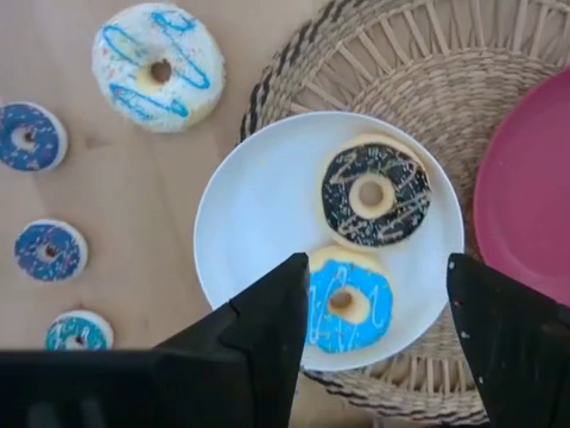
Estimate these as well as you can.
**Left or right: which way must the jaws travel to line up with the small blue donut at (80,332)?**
left

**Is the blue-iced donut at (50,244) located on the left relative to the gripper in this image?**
yep

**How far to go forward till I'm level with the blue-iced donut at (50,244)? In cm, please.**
approximately 15.8 centimetres

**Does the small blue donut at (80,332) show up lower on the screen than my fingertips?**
yep

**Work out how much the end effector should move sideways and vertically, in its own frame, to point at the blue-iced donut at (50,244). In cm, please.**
left by 22.3 centimetres and down by 6.4 centimetres

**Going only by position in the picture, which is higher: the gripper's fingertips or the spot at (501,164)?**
the spot at (501,164)

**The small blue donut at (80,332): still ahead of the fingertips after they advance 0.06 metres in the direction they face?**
yep

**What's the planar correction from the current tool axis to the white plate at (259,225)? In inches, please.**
left by 2.7 inches and down by 2.1 inches

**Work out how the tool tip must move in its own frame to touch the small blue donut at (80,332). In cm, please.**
left by 21.1 centimetres, down by 13.5 centimetres and forward by 14.8 centimetres

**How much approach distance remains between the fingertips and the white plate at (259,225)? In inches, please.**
approximately 6.7 inches

